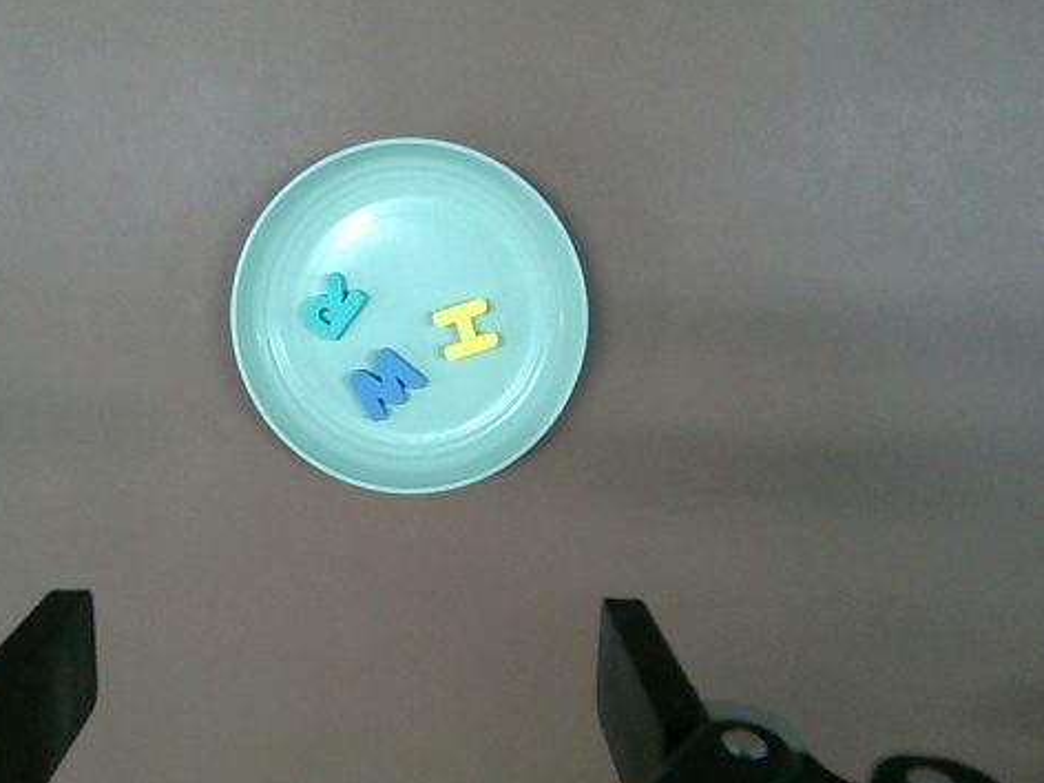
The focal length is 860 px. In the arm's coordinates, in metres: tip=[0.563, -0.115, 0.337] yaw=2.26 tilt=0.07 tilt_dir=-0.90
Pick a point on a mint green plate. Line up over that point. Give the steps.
Mint green plate: at (427, 224)
Where the gripper would land: (429, 372)
Offset right in the image: about 0.002 m
Offset up in the image: about 0.085 m
Image right, in the arm's axes = (cos(yaw), sin(yaw)) = (cos(2.26), sin(2.26)) = (-0.636, 0.772)
Image up, in the arm's axes = (-sin(yaw), cos(yaw)) = (-0.772, -0.636)
Move = offset right * image right + offset up * image up = 0.002 * (-0.636, 0.772) + 0.085 * (-0.772, -0.636) = (-0.067, -0.053) m
New position = tip + move = (0.563, -0.115) + (-0.067, -0.053) = (0.496, -0.168) m
Distance to move = sqrt((-0.067)^2 + (-0.053)^2) = 0.085 m
Lined up before the move (within 0.02 m)? 0.085 >= 0.02, so no
